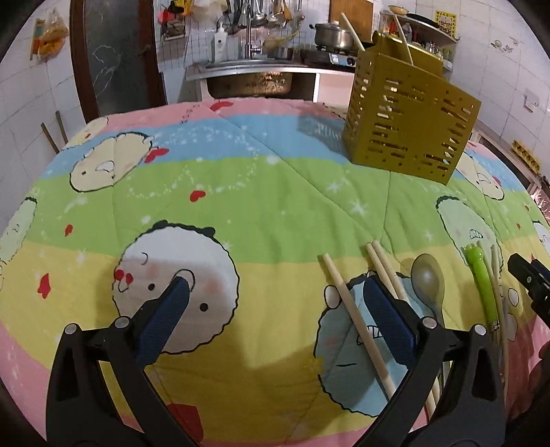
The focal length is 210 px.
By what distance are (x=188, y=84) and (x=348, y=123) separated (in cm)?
136.4

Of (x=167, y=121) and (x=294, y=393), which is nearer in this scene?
(x=294, y=393)

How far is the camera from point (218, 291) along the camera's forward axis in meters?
0.123

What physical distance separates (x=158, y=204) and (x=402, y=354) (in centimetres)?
19.9

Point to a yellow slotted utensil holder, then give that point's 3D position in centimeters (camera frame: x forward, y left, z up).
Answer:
(408, 113), at (17.1, -14.1, 11.0)

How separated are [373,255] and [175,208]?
0.527 feet

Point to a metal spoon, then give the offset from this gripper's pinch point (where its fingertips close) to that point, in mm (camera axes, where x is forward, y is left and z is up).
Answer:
(428,281), offset (-8, -114, -12)

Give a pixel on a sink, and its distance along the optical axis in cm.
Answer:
(250, 75), 83.5 cm

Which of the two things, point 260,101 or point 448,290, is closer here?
point 448,290

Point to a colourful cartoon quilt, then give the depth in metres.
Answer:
[223,192], 0.181 metres

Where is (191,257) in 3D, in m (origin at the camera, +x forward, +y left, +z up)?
(0.138, 0.057, -0.026)

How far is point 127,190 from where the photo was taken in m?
0.179

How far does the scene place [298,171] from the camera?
0.663 ft

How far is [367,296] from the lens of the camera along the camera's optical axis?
0.103 m

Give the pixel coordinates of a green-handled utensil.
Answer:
(481, 279)

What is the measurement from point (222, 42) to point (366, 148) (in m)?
1.335

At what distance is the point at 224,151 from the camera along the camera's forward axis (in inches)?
8.72

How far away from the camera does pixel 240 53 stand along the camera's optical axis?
3.528 ft

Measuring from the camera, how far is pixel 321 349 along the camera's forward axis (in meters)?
0.101

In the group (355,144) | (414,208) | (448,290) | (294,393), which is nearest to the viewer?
(294,393)

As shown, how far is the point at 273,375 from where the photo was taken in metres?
0.090

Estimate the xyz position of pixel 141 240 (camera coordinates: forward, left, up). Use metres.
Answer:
(0.142, 0.105, -0.017)
